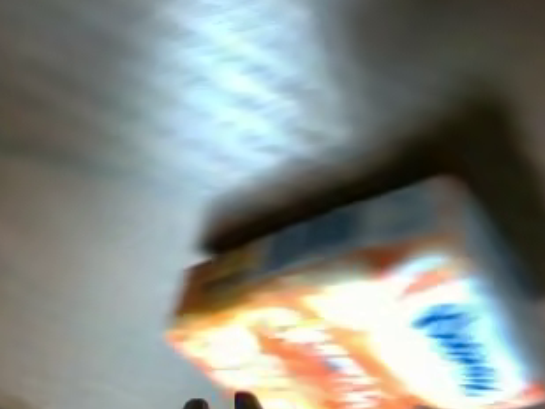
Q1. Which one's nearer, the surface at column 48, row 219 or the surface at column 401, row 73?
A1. The surface at column 401, row 73

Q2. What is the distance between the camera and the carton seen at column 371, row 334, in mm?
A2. 119 millimeters

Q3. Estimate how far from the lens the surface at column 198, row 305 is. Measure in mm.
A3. 130 millimeters

